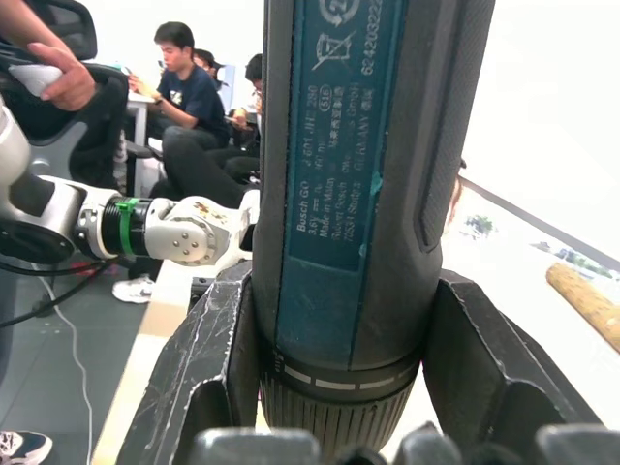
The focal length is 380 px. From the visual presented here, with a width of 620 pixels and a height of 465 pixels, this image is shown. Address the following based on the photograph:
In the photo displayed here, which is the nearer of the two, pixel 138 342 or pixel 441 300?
pixel 441 300

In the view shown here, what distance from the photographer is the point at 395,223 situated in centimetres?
6.1

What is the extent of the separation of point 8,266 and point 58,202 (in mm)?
83

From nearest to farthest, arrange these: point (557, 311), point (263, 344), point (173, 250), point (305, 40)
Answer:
point (305, 40) < point (263, 344) < point (173, 250) < point (557, 311)

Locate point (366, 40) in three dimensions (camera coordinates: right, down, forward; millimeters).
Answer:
(8, -28, 54)

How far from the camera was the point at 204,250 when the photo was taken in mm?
348

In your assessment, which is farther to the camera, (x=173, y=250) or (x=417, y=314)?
(x=173, y=250)

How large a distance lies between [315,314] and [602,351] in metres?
0.59

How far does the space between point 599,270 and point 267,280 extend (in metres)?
0.91

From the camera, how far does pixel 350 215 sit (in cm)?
6.1

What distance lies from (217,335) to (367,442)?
45mm

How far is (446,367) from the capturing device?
0.07 metres

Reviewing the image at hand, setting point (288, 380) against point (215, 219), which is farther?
point (215, 219)

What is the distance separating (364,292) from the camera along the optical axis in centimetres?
6.5

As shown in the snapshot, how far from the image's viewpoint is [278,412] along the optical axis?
3.33 inches

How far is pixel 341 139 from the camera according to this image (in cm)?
5.9

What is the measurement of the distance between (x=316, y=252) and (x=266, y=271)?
0.01 m

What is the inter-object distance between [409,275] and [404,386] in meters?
0.03

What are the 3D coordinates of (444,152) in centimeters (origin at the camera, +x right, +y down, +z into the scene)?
(2.1, -1.3, 6.0)

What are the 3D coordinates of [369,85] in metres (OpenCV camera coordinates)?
(0.009, -0.021, 0.056)

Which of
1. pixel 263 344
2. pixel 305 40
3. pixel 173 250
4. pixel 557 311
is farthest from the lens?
pixel 557 311

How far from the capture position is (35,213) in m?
0.32

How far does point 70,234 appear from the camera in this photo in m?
0.33
